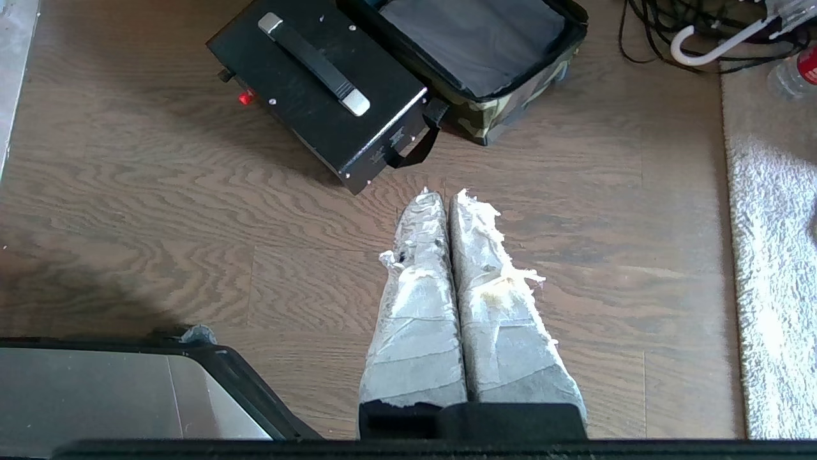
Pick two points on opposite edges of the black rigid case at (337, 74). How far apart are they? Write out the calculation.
Actual span ~ 16.5 cm
Edges: (291, 128), (370, 38)
Span in the image = sqrt((370 - 291)**2 + (128 - 38)**2) = 120 px
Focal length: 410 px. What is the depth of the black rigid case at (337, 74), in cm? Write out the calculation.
Distance = focal length * actual span / span in the image = 410 * 16.5 / 120 = 56.4 cm
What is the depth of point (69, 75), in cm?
72.0
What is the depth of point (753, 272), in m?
0.654
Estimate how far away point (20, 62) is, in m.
0.724
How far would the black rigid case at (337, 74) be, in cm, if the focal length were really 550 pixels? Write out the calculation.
Distance = focal length * actual span / span in the image = 550 * 16.5 / 120 = 75.6 cm
